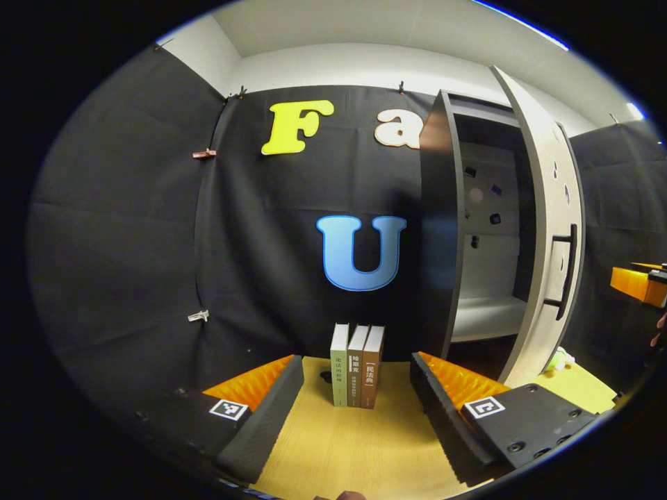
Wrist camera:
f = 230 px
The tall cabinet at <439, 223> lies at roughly 48.1 cm from the camera.
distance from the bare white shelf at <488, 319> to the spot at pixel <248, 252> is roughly 83.2 cm
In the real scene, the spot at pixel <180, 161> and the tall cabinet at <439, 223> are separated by 88.9 cm, point to point.
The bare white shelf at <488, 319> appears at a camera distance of 45.2 cm.
